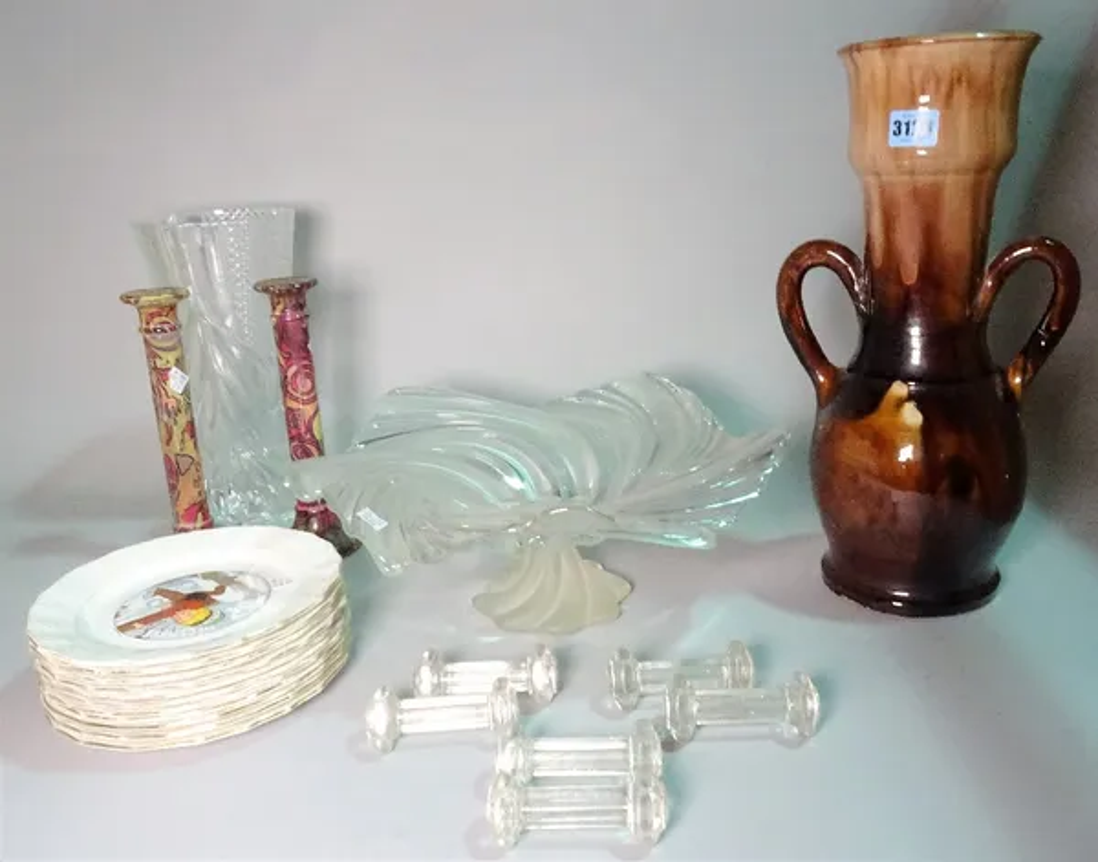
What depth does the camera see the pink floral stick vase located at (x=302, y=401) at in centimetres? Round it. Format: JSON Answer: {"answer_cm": 125}
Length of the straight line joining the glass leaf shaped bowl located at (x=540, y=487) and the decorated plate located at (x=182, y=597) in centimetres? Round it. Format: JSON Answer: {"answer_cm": 30}
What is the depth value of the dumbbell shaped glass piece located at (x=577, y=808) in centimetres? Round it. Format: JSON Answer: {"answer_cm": 94}
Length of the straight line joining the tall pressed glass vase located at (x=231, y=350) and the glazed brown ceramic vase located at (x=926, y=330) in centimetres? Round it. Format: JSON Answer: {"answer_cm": 56}
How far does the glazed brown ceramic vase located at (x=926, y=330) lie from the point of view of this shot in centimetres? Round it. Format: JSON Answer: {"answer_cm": 111}
